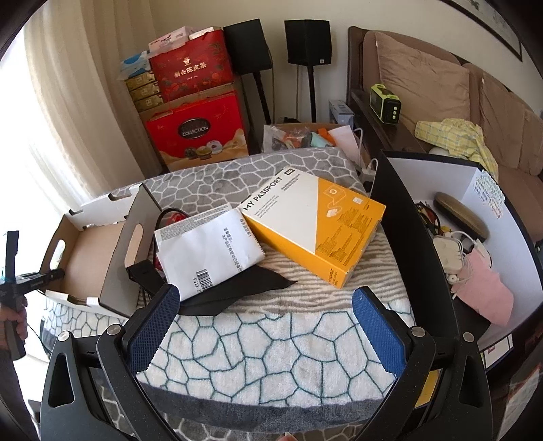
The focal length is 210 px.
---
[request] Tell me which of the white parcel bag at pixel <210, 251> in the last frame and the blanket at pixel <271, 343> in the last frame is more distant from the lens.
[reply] the white parcel bag
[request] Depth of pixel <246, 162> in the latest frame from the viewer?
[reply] 37.3 cm
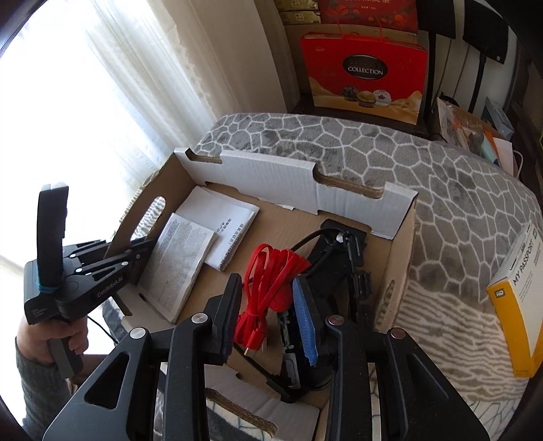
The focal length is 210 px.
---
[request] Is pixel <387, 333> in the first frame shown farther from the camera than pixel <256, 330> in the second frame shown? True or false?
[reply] false
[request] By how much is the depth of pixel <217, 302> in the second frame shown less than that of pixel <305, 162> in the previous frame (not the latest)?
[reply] 25.9 cm
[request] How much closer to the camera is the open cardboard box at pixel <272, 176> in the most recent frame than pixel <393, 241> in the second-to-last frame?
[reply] 9.5 cm
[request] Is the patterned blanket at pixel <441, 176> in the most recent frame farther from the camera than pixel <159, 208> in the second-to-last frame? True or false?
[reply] false
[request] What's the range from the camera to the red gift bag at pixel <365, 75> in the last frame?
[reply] 39.0 cm
